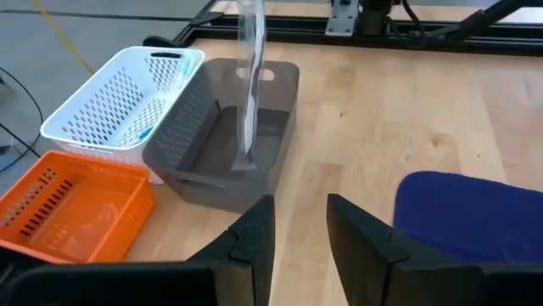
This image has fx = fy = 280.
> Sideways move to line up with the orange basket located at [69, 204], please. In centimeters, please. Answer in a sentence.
To line the gripper up with the orange basket located at [69, 204], it needs to move 27.1 cm left.
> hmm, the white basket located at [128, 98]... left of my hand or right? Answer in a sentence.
The lateral correction needed for the white basket located at [128, 98] is to the left.
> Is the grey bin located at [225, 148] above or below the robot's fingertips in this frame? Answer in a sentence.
In the frame, the grey bin located at [225, 148] is above the robot's fingertips.
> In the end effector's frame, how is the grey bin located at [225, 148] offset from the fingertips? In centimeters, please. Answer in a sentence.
The gripper should go 7.9 cm left, 6.6 cm down and 26.9 cm forward.
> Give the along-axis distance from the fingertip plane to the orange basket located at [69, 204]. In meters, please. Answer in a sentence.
Projected onto the approach axis, the distance from the fingertips to the orange basket located at [69, 204] comes to 0.206 m.
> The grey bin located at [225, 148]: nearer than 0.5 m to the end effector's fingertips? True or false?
True.
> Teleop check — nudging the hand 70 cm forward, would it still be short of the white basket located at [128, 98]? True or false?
False.
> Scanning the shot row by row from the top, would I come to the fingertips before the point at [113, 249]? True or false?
True.
